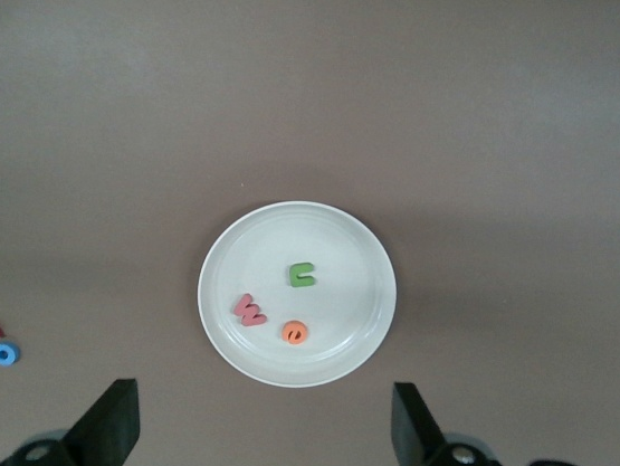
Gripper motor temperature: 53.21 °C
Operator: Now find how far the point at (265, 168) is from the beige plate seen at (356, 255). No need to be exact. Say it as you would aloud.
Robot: thirteen centimetres
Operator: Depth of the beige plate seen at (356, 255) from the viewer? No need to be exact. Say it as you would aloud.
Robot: forty-four centimetres
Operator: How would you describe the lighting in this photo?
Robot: The lighting is rather dim and diffuse, with soft shadows on the surface.
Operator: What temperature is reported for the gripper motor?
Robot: The reported gripper motor temperature is 53.21 °C.
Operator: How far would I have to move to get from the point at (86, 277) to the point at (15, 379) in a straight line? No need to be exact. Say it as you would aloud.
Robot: fifteen centimetres
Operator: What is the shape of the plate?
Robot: Round
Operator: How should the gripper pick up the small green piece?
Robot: It should close gently on the opposite edges of the piece while keeping clear of the surface beneath it.
